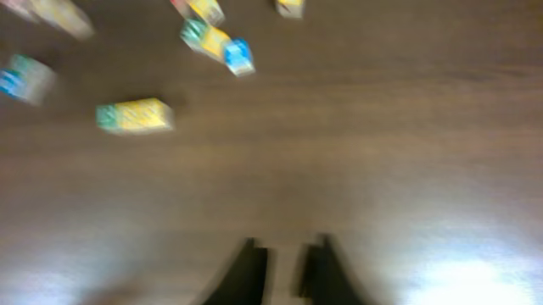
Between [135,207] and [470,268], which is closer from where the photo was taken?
[470,268]

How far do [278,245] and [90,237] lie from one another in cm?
27.5

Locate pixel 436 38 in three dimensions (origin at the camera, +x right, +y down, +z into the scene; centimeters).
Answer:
(22.4, -15.2, 36.5)

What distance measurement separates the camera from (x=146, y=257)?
384 millimetres

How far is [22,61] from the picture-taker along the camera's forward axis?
40.5 centimetres

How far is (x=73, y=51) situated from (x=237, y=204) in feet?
1.18

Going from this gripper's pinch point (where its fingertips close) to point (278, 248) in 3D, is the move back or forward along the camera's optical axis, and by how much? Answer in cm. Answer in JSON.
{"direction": "forward", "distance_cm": 26.8}

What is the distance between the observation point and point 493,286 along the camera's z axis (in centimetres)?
32.6

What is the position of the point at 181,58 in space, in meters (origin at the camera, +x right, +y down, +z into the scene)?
(-0.129, -0.138, 0.408)

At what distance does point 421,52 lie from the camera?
0.36 meters

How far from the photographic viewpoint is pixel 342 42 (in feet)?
1.25

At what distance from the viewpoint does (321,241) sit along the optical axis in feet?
1.17

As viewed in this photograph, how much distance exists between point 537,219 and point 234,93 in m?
0.41

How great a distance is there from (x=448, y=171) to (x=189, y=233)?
0.35m

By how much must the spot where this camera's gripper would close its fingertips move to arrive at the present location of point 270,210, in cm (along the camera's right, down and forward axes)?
(0.2, 4.4, 27.4)

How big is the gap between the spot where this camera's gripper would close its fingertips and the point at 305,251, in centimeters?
28.4

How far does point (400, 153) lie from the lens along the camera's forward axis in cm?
35.5

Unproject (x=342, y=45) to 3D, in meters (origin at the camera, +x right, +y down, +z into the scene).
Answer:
(0.102, -0.148, 0.380)

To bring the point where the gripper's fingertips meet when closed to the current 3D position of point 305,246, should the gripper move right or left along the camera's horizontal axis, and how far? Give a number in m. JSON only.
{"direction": "right", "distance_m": 0.048}

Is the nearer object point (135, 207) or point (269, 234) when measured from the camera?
point (269, 234)

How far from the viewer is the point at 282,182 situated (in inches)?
14.60

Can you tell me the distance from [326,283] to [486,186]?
0.38 metres

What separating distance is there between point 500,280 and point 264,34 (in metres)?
0.43

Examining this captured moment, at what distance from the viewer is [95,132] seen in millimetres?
413

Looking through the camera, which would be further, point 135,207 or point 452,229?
point 135,207
